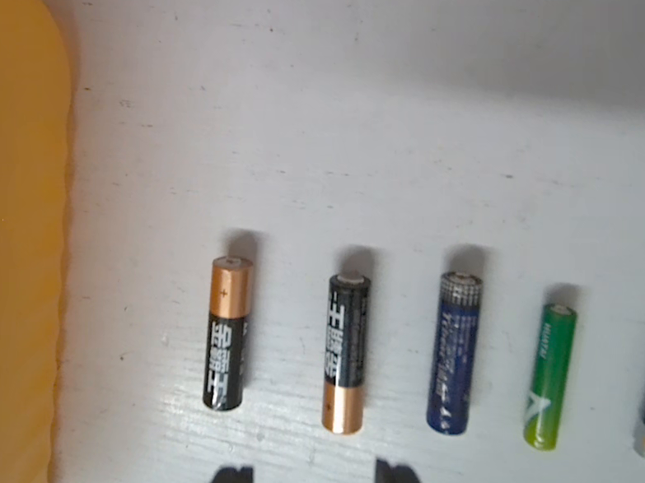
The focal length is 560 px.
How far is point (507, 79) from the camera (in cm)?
17.3
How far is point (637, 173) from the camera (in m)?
0.170
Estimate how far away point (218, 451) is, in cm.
20.4
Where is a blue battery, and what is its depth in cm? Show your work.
Location: (462, 288)
Edges: (446, 434), (462, 272)
Size in pixels = sqrt((462 - 446)^2 + (434 - 272)^2) = 163 px
True size: about 4.9 cm
Depth = focal length * true size / size in pixels = 560 * 4.9 / 163 = 16.8 cm
